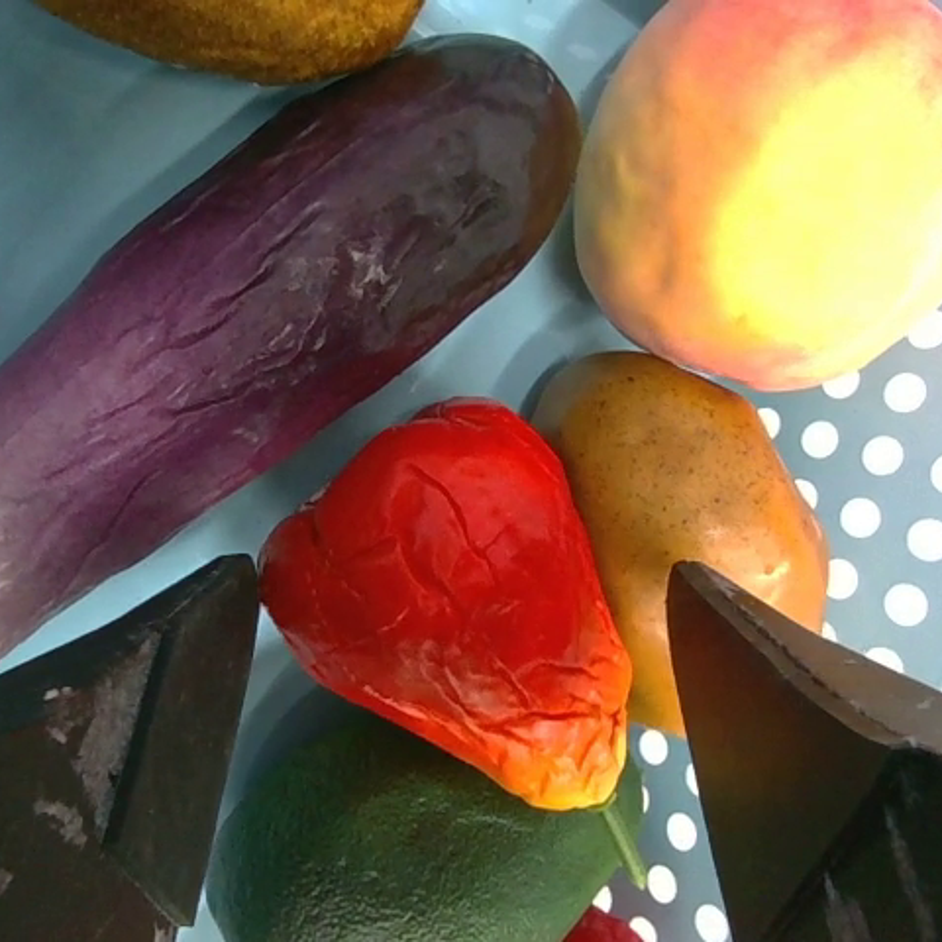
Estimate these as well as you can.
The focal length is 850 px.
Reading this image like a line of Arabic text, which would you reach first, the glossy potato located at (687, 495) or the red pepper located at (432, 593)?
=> The glossy potato
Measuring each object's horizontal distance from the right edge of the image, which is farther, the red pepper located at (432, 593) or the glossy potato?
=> The red pepper
